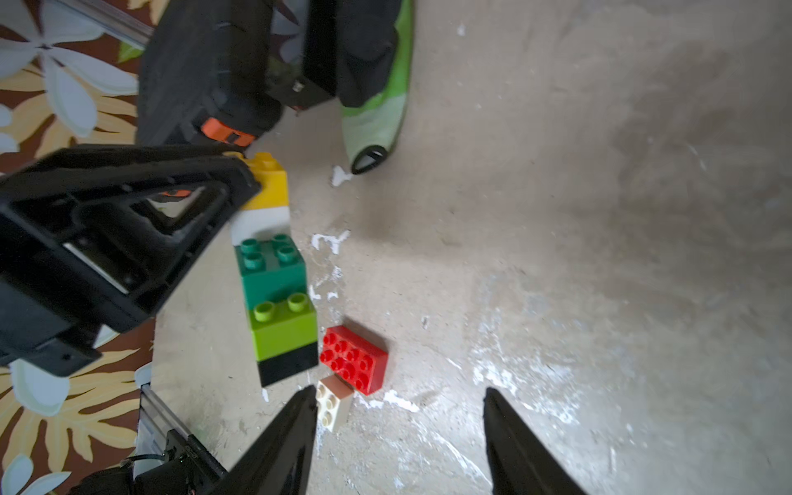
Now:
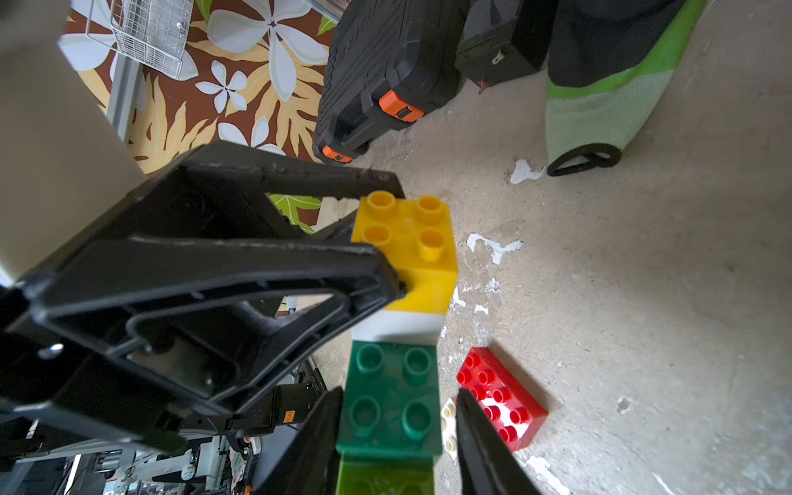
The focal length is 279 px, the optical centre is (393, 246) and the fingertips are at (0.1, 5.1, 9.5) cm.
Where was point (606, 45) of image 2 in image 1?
[368, 77]
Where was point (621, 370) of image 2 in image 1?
[419, 299]
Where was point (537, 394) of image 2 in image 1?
[379, 342]
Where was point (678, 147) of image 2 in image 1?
[417, 142]
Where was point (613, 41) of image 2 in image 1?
[370, 75]
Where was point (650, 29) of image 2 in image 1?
[384, 67]
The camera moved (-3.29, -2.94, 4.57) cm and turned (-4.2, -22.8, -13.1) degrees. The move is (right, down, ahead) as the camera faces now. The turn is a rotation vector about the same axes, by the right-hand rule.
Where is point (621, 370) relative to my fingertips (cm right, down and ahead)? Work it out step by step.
Match in image 1: (419, 299)
Lens distortion: small
Without the rotation = (419, 299) rotated by (4.2, 22.8, 13.1) degrees = (527, 302)
Disparity in x = 527 - 621 = -94 px
Pixels from centre = 527 - 393 = 134 px
Depth = (focal length · move right - pixels from centre · move ahead) / disparity = (279 · (-3.29) - 134 · 4.57) / (-94) = (-917.91 - 612.38) / (-94) = -1530.29 / (-94) = 16.3 cm
Right of the camera ≈ 13.3 cm
Down from the camera ≈ 6.8 cm
From the fingertips = (right, down, depth) - fingertips = (13.3, 6.8, 16.3) - (0.1, 5.1, 9.5) = (13.2, 1.7, 6.8) cm
Between the fingers? no
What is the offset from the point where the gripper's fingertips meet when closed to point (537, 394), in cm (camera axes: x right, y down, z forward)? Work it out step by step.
Match in image 1: (379, 342)
Lens distortion: small
Without the rotation = (379, 342) rotated by (4.2, 22.8, 13.1) degrees = (472, 331)
Disparity in x = 472 - 537 = -65 px
Pixels from centre = 472 - 393 = 79 px
Depth = (focal length · move right - pixels from centre · move ahead) / disparity = (279 · (-3.29) - 79 · 4.57) / (-65) = (-917.91 - 361.03) / (-65) = -1278.94 / (-65) = 19.7 cm
Right of the camera ≈ 10.2 cm
Down from the camera ≈ 9.8 cm
From the fingertips = (right, down, depth) - fingertips = (10.2, 9.8, 19.7) - (0.1, 5.1, 9.5) = (10.1, 4.7, 10.2) cm
Between the fingers? no
